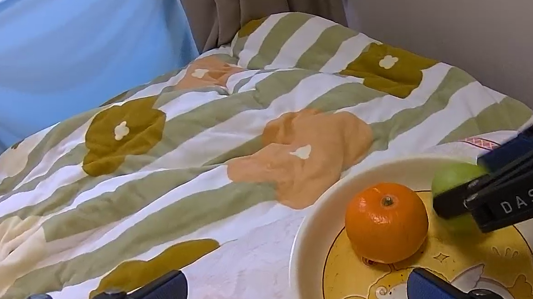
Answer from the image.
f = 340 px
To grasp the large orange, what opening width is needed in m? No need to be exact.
~0.06m
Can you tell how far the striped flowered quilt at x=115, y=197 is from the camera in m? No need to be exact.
~0.64m
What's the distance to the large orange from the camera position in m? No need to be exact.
~0.22m
